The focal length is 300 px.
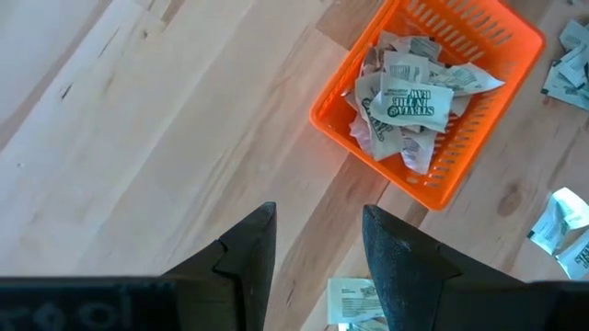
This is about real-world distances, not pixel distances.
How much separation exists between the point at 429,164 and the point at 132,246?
24.1cm

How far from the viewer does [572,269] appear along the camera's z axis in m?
0.28

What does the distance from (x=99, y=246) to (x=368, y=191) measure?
219 mm

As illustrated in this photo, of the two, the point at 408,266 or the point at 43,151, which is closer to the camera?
the point at 408,266

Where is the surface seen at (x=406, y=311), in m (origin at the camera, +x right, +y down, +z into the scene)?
(0.028, 0.037, 0.077)

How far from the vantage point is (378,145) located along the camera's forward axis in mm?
219

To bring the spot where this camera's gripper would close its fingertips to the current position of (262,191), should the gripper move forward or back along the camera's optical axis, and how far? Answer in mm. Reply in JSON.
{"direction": "forward", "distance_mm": 135}

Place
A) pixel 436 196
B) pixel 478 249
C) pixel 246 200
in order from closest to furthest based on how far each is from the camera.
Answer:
pixel 436 196, pixel 246 200, pixel 478 249

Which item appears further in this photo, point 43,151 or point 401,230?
point 43,151

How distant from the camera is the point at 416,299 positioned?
0.07 metres

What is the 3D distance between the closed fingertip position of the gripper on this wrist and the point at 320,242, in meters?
0.15

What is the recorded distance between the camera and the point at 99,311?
0.116 ft

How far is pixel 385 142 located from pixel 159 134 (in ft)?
0.57

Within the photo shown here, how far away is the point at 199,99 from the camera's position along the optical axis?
238mm

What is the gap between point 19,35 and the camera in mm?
221

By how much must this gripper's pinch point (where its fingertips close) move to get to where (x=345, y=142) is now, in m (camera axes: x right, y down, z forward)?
(0.022, -0.036, 0.085)

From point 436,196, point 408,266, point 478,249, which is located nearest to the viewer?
point 408,266

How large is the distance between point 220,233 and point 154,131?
0.10 metres

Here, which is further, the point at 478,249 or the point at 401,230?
the point at 478,249

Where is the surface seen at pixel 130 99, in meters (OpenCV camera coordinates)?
(-0.130, -0.054, 0.231)

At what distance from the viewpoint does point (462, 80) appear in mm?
228

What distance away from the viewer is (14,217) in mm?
220

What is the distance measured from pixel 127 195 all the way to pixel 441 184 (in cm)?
23.7

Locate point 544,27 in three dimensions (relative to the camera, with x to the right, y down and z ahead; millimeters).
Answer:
(235, -134, 280)

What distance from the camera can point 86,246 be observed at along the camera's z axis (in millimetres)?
226

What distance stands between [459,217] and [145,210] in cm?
26.8

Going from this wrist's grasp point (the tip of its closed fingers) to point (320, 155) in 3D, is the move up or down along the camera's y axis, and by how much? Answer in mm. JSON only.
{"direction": "up", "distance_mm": 30}
